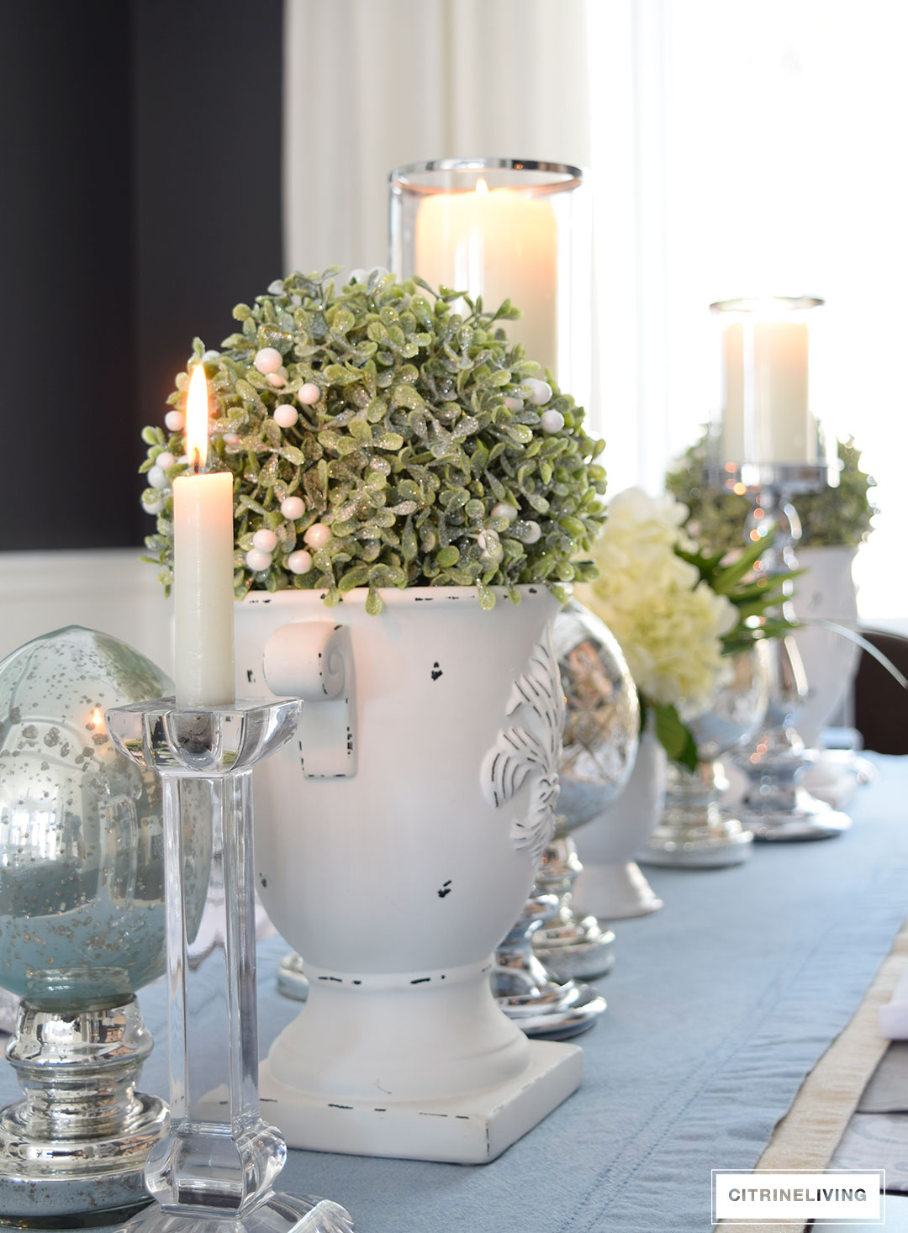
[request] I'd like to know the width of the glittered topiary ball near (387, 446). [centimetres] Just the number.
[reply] 18.5
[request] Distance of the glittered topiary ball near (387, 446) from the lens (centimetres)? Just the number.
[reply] 84.9
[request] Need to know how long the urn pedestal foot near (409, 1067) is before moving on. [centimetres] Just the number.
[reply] 15.7
